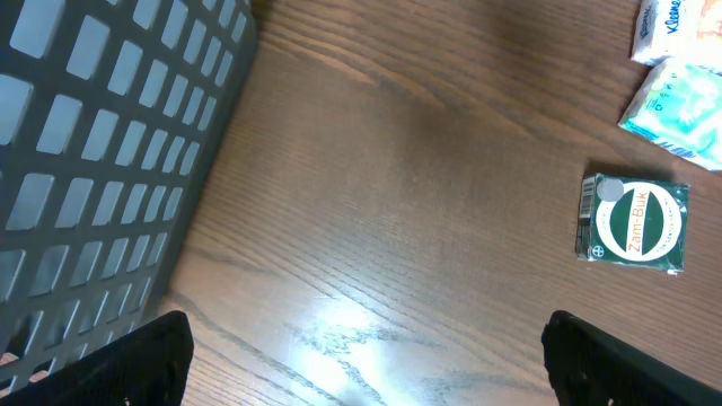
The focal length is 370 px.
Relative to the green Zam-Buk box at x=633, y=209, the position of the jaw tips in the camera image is lower.
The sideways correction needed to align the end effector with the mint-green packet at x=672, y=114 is 8.5 in to the right.
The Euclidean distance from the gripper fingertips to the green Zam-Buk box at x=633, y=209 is 9.9 in.
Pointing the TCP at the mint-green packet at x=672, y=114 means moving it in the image up.
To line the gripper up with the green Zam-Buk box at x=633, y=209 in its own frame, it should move 7.5 in to the right and 1.7 in down.
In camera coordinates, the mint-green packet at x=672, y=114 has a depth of 9.9 in.
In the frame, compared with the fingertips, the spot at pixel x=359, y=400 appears lower.
